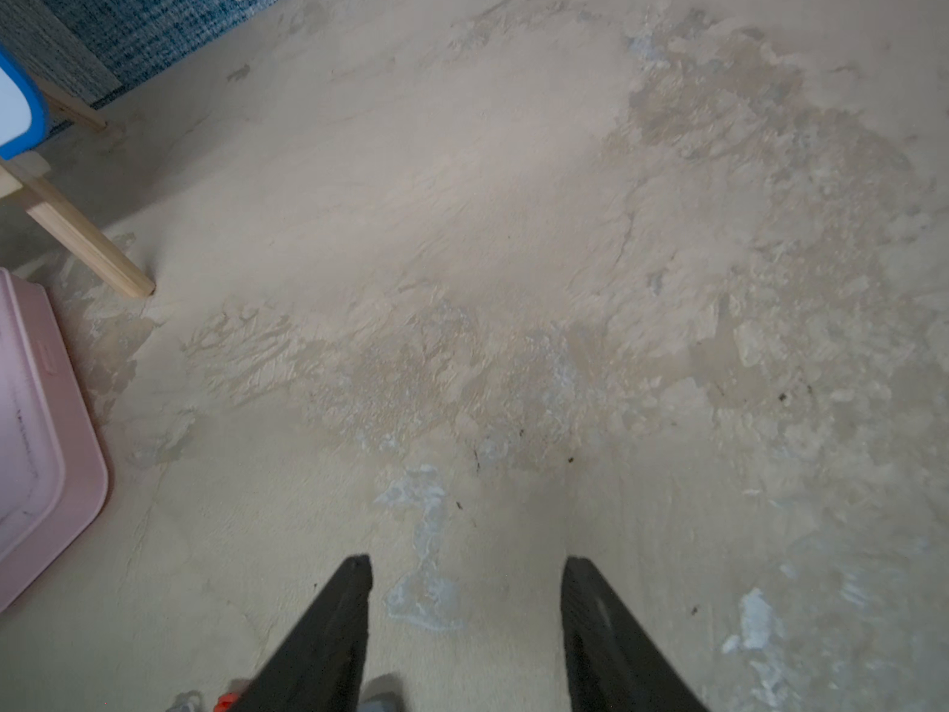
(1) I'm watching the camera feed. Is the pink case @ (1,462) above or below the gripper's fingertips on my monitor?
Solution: Above.
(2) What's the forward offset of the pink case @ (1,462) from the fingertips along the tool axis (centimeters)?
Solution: Roughly 10 cm.
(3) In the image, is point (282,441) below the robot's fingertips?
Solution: No.
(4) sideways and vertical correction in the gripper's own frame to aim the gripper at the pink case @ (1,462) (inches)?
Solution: Left 9 in, down 2 in.
